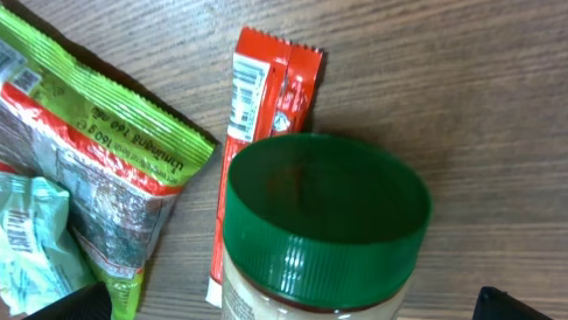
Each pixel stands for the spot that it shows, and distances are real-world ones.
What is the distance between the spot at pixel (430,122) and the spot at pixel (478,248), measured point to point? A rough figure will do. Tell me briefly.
About 2 in, straight-line.
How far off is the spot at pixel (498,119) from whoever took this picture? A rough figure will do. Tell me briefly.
Depth: 5 in.
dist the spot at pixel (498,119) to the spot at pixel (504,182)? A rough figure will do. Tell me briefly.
Approximately 1 in.
